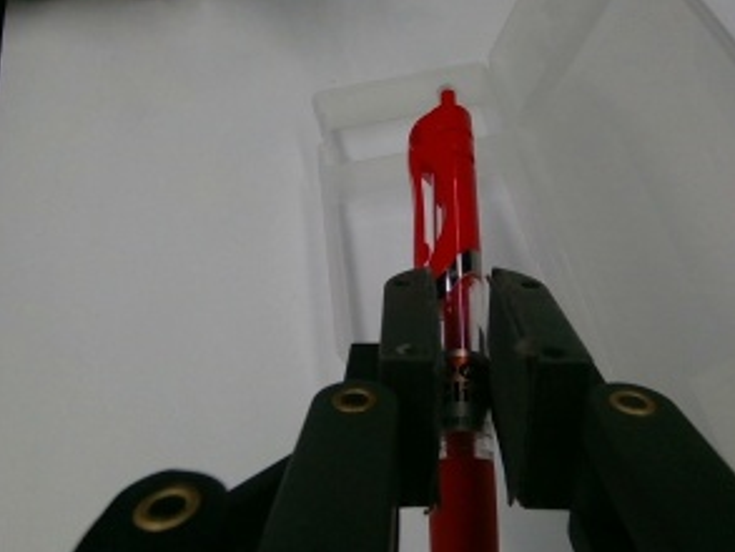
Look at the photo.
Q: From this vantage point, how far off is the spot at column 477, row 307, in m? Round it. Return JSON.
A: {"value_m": 0.10}
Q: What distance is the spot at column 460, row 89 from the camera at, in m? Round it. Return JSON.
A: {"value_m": 0.23}
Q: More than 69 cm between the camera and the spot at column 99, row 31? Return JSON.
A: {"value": false}
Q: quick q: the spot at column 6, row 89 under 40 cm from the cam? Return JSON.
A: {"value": true}
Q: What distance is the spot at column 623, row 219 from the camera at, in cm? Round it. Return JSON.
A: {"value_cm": 18}
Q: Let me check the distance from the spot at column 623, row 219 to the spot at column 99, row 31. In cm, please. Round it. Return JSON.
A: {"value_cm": 29}
